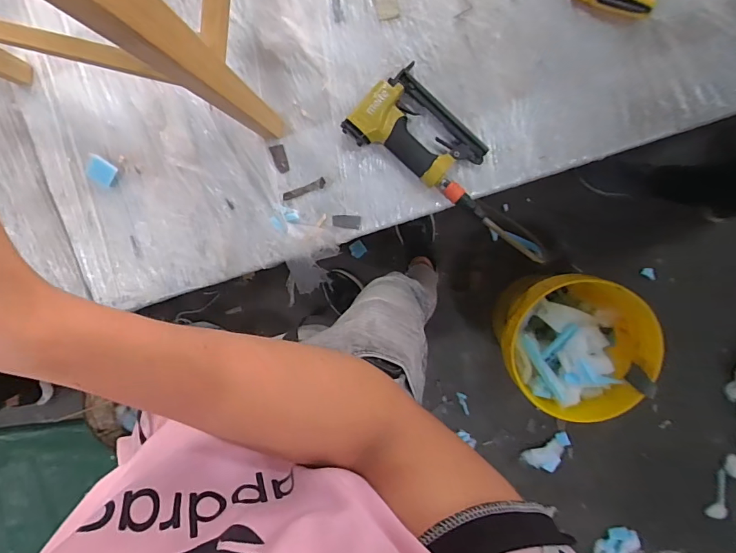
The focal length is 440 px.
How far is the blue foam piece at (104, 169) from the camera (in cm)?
72.5
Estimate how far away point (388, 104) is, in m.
0.66
